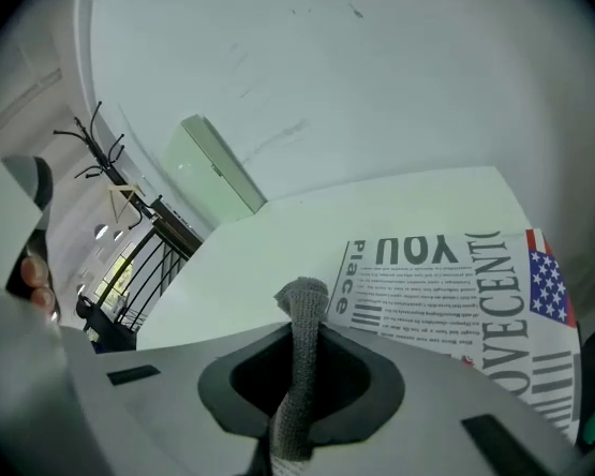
[request] Give me the range from the camera to the white worktop at <251, 273>.
[reply] 27.7 centimetres.
[request] If I drew a straight line from the point at <428, 222> to the grey cloth at <301, 296>, how long would it be?
[reply] 16.7 centimetres or so.
[request] closer one? the point at <428, 222> / the grey cloth at <301, 296>
[reply] Going with the grey cloth at <301, 296>.
[request] Checking: how far is the point at <356, 114> from my camera right now?
[reply] Estimated at 21.4 centimetres.
